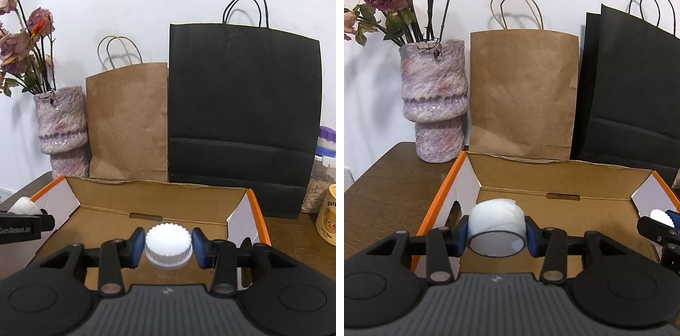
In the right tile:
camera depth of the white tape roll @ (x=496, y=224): 12 centimetres
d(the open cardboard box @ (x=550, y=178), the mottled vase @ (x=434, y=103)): 23 centimetres
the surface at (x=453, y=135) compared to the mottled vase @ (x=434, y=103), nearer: The mottled vase @ (x=434, y=103)
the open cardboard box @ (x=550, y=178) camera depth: 30 centimetres
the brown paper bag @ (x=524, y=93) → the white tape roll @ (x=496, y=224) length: 28 centimetres
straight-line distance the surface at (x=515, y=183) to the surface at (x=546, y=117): 13 centimetres
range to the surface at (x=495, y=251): 13 centimetres
